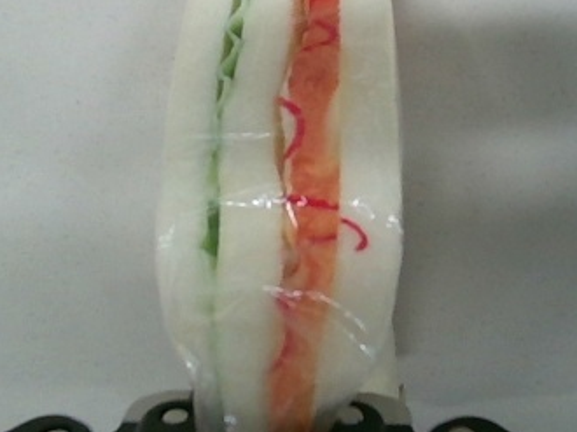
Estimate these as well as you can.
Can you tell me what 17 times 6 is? 17 times 6 is 102.
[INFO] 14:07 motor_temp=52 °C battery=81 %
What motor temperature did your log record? 52 °C
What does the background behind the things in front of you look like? It is a plain, light grey surface with some soft shadow on it.
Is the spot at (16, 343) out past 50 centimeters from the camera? No
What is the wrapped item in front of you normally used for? It is food, normally eaten as a snack or a light meal.
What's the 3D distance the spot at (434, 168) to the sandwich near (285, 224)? 8.7 centimeters
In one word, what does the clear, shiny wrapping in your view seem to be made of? Plastic
